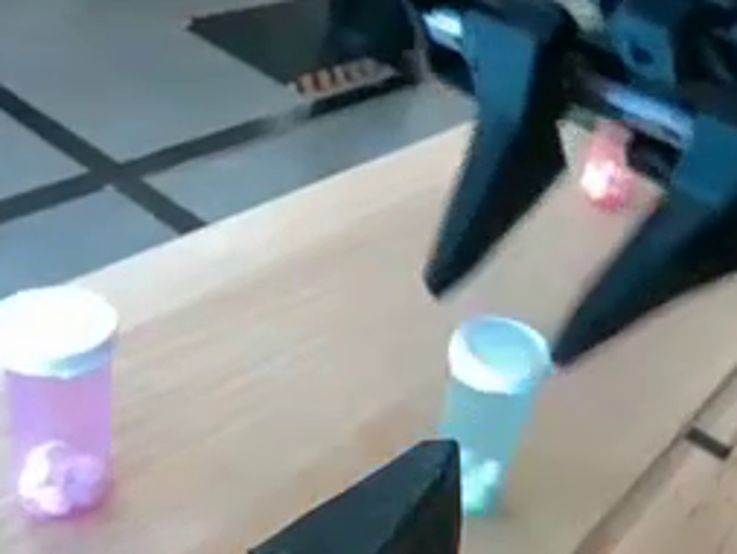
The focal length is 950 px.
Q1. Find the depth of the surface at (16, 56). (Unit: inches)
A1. 101.3 inches

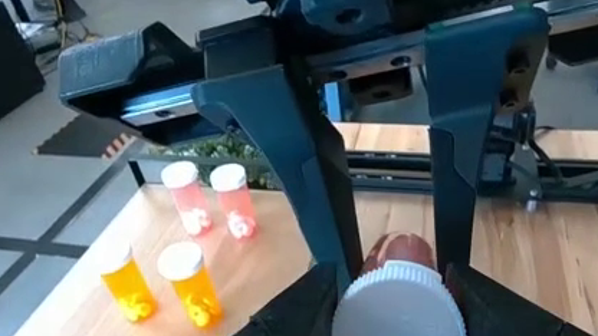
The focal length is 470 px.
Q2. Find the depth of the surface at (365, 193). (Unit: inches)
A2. 25.7 inches

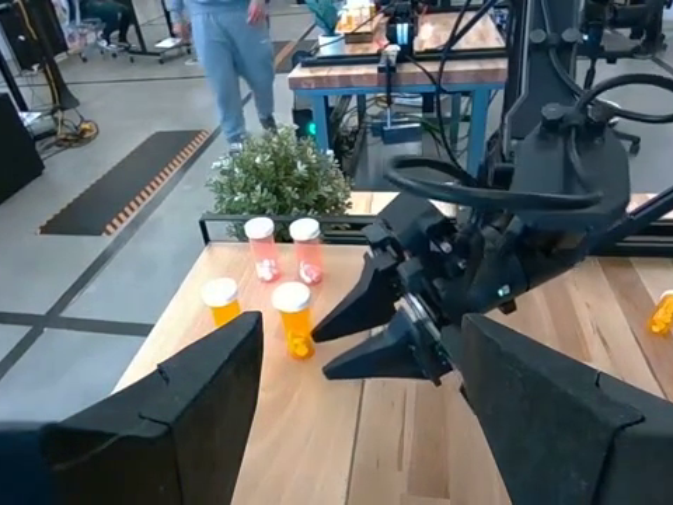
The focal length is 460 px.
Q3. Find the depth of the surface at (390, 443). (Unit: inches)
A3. 18.0 inches

